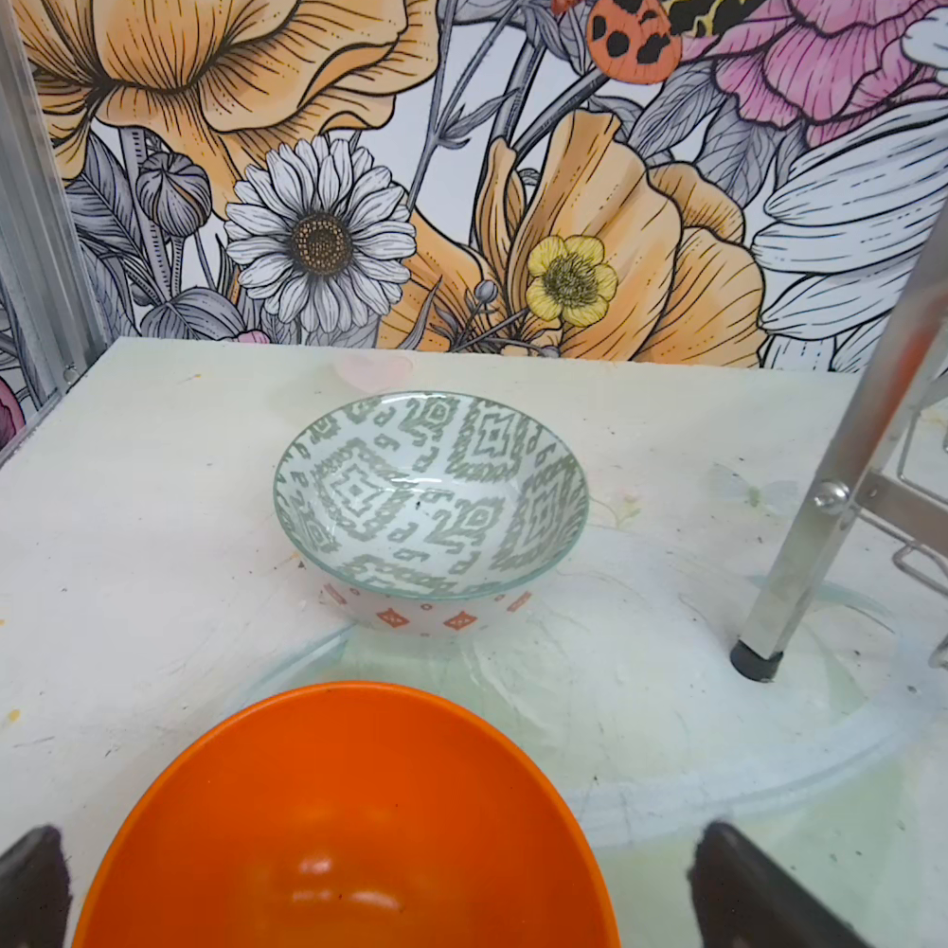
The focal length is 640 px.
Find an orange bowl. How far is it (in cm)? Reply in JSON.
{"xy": [345, 920], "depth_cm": 17.0}
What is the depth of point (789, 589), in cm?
21.8
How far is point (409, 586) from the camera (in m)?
0.27
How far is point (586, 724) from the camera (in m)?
0.23
